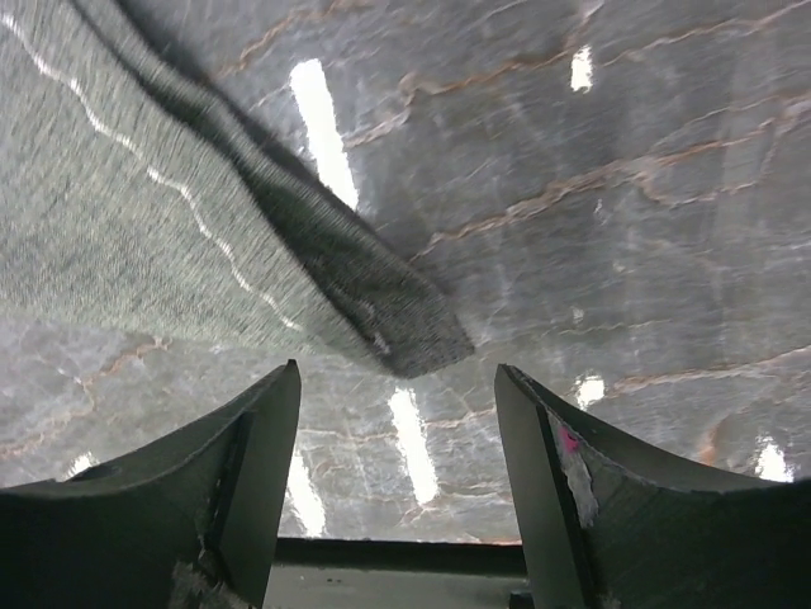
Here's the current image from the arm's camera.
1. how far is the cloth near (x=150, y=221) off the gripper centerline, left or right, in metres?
Left by 0.083 metres
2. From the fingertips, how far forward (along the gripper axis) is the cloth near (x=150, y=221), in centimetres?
4.9 centimetres
